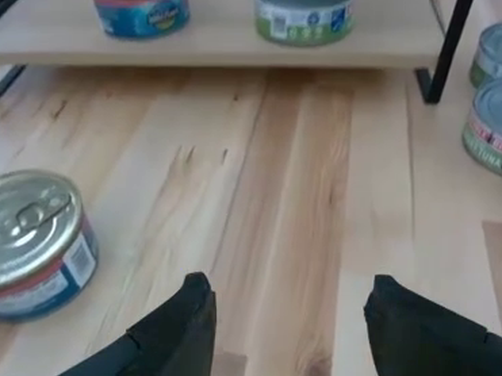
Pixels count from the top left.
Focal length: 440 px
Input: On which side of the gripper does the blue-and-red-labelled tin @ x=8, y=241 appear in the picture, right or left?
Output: left
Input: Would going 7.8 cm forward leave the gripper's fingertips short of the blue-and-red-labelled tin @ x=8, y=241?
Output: yes
